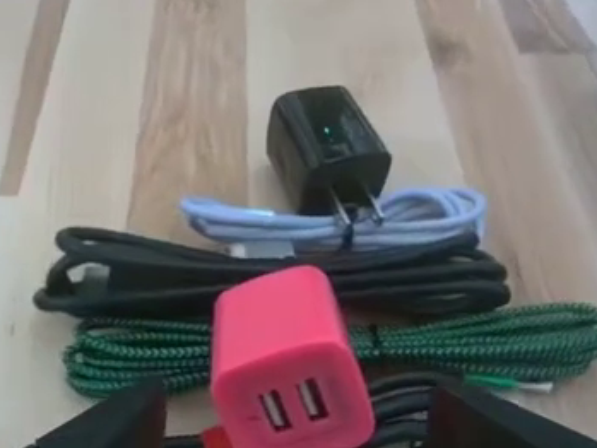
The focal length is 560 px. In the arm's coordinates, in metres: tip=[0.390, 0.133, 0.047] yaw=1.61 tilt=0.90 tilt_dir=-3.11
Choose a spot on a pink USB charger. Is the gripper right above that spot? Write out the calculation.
Pink USB charger: pixel (291, 383)
Going straight down, the gripper lands at: (294, 426)
Error right in the image ~ -0.001 m
Error up in the image ~ 0.007 m
Image right, in the arm's axes = (cos(yaw), sin(yaw)) = (cos(1.61), sin(1.61)) = (-0.039, 0.999)
Image up, in the arm's axes = (-sin(yaw), cos(yaw)) = (-0.999, -0.039)
Move = error right * image right + error up * image up = -0.001 * (-0.039, 0.999) + 0.007 * (-0.999, -0.039) = (-0.007, -0.001) m
Goal = tip + move = (0.390, 0.133) + (-0.007, -0.001) = (0.383, 0.132) m
Distance to move = sqrt((-0.007)**2 + (-0.001)**2) = 0.007 m
Lined up (within 0.02 m)? 0.007 < 0.02, so yes
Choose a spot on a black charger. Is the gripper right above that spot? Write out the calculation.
Black charger: pixel (329, 146)
Going straight down, the gripper lands at: (294, 426)
Error right in the image ~ 0.017 m
Error up in the image ~ 0.102 m
Image right, in the arm's axes = (cos(yaw), sin(yaw)) = (cos(1.61), sin(1.61)) = (-0.039, 0.999)
Image up, in the arm's axes = (-sin(yaw), cos(yaw)) = (-0.999, -0.039)
Move = error right * image right + error up * image up = 0.017 * (-0.039, 0.999) + 0.102 * (-0.999, -0.039) = (-0.103, 0.013) m
Goal = tip + move = (0.390, 0.133) + (-0.103, 0.013) = (0.287, 0.146) m
Distance to move = sqrt((-0.103)**2 + 0.013**2) = 0.104 m
Lined up (within 0.02 m)? 0.104 >= 0.02, so no
